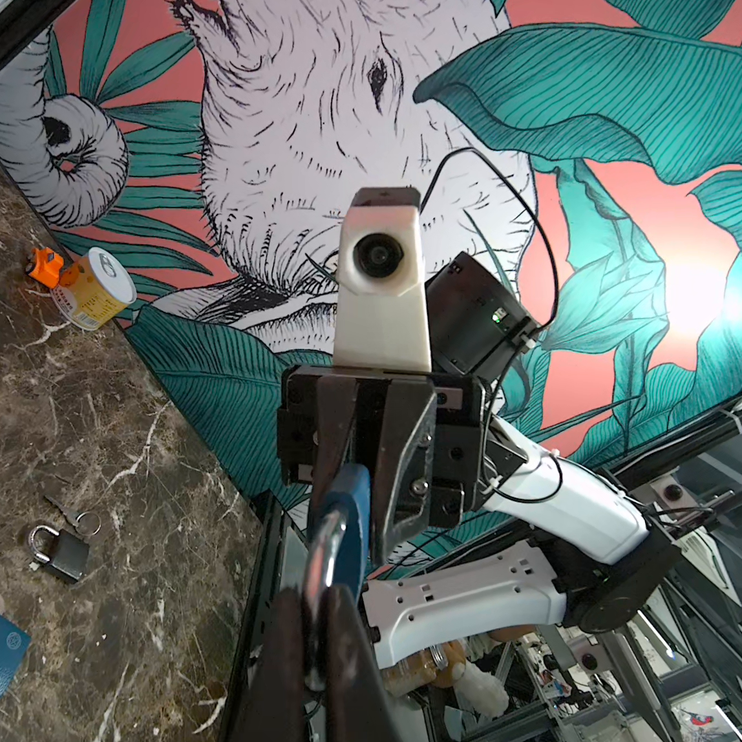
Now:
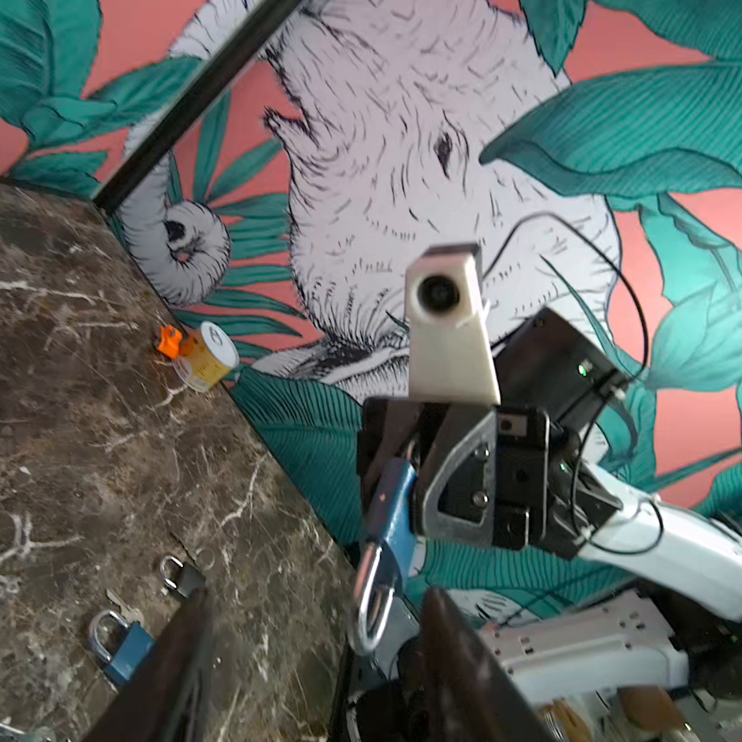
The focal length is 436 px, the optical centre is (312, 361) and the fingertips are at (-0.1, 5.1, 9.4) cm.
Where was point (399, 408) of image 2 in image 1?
[332, 387]
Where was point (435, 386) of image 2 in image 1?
[366, 353]
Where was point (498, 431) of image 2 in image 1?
[436, 409]
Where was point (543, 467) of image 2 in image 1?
[478, 444]
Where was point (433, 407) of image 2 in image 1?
[369, 385]
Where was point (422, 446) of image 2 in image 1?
[368, 440]
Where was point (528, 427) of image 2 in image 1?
[463, 400]
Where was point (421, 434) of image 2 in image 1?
[360, 419]
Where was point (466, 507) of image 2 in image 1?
[407, 497]
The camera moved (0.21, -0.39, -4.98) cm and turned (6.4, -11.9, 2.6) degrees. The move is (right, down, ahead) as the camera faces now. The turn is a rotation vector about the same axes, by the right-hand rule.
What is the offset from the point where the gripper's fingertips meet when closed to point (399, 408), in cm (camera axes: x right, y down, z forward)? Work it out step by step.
Match in image 1: (332, 387)
Lens distortion: small
Corrected for the turn = (332, 387) rotated by (-6.4, 11.9, -2.6) degrees = (428, 435)
Parallax in x = 428 - 399 = 29 px
Pixels from centre = 428 - 312 = 116 px
Depth = (focal length · move right - pixels from centre · move ahead) / parallax = (436 · 0.21 - 116 · (-4.98)) / 29 = (91.56 - (-577.68)) / 29 = 669.24 / 29 = 23.1 cm
Right of the camera ≈ 4.6 cm
Down from the camera ≈ 2.3 cm
From the fingertips = (right, down, depth) - fingertips = (4.6, 2.3, 23.1) - (-0.1, 5.1, 9.4) = (4.7, -2.8, 13.7) cm
Between the fingers? no
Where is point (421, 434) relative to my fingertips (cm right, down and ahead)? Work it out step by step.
Match in image 1: (360, 419)
Lens distortion: small
Corrected for the turn = (360, 419) rotated by (-6.4, 11.9, -2.6) degrees = (461, 469)
Parallax in x = 461 - 421 = 40 px
Pixels from centre = 461 - 312 = 149 px
Depth = (focal length · move right - pixels from centre · move ahead) / parallax = (436 · 0.21 - 149 · (-4.98)) / 40 = (91.56 - (-742.02)) / 40 = 833.58 / 40 = 20.8 cm
Right of the camera ≈ 5.2 cm
Down from the camera ≈ 3.3 cm
From the fingertips = (right, down, depth) - fingertips = (5.2, 3.3, 20.8) - (-0.1, 5.1, 9.4) = (5.3, -1.8, 11.4) cm
Between the fingers? no
